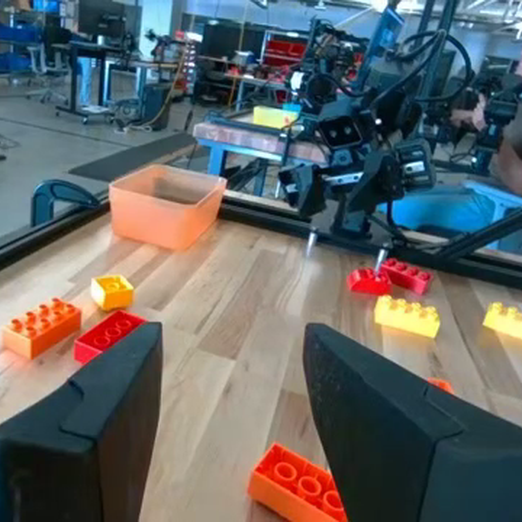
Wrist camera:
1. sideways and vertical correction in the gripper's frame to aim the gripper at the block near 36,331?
left 5.6 inches; down 4.9 inches
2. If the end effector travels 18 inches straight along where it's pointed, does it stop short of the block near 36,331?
no
